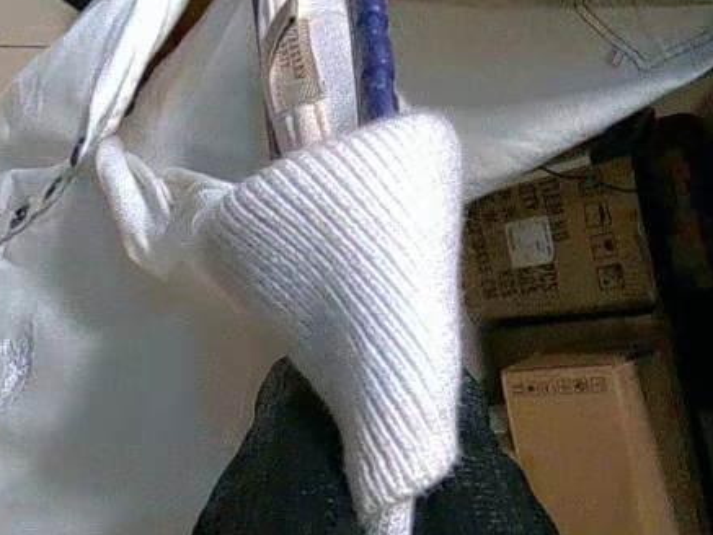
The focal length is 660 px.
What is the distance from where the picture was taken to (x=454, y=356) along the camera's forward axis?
2.44 inches

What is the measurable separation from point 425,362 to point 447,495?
0.013 meters

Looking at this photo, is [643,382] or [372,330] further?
[643,382]

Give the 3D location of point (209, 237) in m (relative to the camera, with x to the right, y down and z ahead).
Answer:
(-0.015, -0.003, 0.067)

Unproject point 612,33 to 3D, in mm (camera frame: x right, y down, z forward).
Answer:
(196, -180, 532)

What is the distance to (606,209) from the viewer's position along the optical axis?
1251 millimetres

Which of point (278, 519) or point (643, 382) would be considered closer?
point (278, 519)

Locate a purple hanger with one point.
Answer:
(363, 13)

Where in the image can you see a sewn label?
(296, 62)

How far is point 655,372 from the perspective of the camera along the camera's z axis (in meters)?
1.098

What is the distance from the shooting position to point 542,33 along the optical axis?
0.555m

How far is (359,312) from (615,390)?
1.064 metres

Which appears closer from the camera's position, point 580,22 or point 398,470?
point 398,470

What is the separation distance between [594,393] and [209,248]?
1.076 metres

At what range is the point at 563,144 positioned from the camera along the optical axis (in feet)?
1.923

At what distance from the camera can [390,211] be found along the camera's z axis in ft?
0.202

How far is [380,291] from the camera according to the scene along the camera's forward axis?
6.0 centimetres

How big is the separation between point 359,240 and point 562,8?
53.7 cm

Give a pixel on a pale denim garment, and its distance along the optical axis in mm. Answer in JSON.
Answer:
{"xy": [593, 20], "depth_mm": 530}

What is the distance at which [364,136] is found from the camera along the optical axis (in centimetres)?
6.4
